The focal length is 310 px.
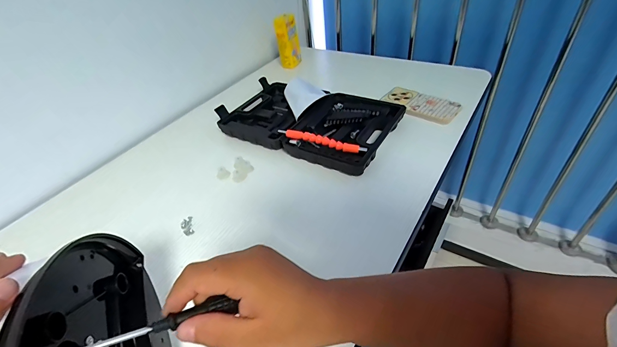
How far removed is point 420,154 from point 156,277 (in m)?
0.973

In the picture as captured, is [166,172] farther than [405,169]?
No

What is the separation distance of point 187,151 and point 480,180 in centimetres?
108.3

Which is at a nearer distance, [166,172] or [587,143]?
[166,172]

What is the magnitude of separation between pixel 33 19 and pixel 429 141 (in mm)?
1653

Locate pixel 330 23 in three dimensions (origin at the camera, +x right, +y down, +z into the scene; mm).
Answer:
(81, -550, 1126)

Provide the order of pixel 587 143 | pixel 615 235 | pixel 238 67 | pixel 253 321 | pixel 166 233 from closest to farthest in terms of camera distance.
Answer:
pixel 253 321, pixel 166 233, pixel 587 143, pixel 615 235, pixel 238 67

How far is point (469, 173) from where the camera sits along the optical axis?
119.8 cm

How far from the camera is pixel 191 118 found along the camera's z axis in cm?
69.8

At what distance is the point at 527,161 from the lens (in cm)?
105.9

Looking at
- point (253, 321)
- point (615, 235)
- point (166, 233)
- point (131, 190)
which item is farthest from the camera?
point (615, 235)

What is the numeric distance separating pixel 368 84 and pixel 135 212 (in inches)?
34.06

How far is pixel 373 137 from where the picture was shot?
651mm

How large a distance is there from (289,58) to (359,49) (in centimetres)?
29.8

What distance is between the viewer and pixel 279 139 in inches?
22.91

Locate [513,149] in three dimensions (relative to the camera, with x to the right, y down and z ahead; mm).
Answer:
(725, -86, 1089)

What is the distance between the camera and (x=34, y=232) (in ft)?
1.722

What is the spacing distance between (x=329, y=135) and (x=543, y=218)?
0.992 meters

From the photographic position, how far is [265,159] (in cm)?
59.5

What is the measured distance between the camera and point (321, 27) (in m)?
1.197

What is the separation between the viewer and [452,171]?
47.94 inches

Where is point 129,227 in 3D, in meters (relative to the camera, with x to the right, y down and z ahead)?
(-0.290, 0.088, 0.500)

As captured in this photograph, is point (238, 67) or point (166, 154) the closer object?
point (166, 154)
